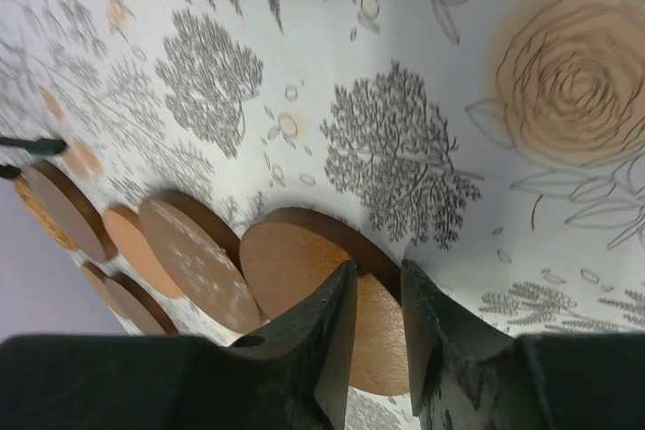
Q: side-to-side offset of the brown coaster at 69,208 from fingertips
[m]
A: 0.273 meters to the left
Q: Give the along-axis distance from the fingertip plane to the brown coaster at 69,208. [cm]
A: 14.1 centimeters
